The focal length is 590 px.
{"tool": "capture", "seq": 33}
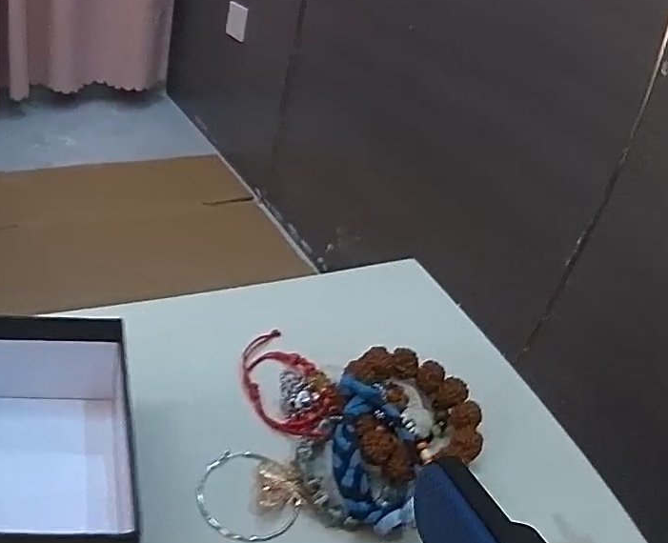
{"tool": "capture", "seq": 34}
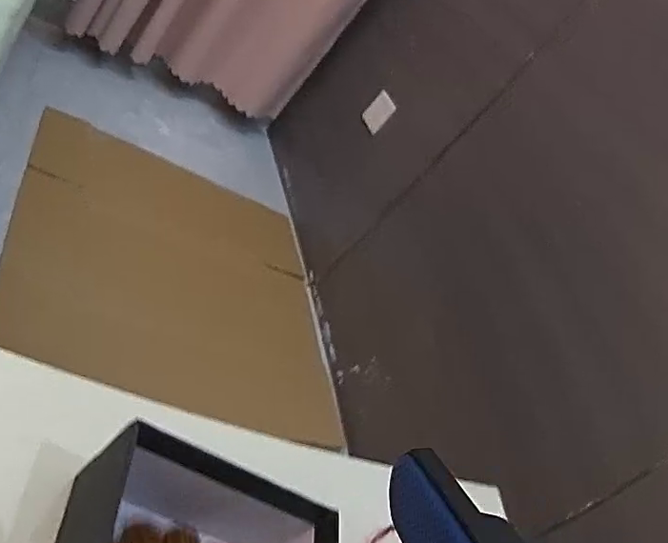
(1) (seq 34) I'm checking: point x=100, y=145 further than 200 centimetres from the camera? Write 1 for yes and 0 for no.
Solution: 0
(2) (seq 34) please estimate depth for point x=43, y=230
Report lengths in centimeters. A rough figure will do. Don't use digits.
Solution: Ninety-one centimetres.
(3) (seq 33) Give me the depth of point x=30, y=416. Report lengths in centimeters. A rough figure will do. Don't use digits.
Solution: Twenty-six centimetres.
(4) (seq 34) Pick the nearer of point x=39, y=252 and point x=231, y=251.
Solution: Point x=39, y=252.
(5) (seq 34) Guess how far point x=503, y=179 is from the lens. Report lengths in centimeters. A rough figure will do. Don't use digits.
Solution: One hundred four centimetres.
